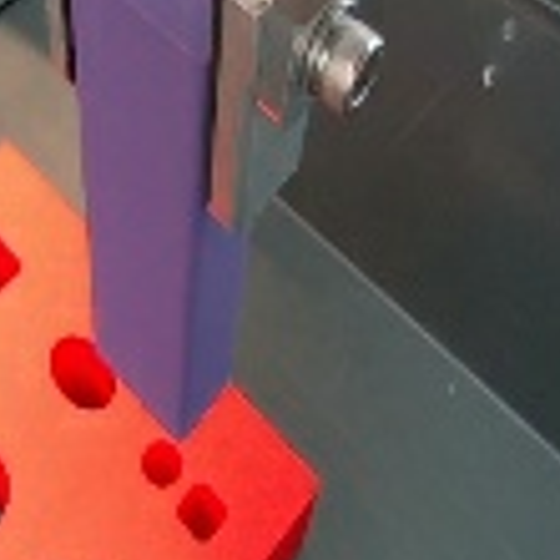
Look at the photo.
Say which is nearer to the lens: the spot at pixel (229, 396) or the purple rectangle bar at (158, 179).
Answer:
purple rectangle bar at (158, 179)
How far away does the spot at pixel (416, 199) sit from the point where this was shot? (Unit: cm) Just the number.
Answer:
44.6
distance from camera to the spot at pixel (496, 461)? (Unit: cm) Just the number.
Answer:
43.6
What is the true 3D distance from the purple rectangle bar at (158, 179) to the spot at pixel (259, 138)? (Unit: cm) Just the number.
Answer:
2.4
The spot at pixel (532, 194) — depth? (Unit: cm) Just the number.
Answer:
40.8
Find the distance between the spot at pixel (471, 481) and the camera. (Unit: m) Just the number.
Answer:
0.428
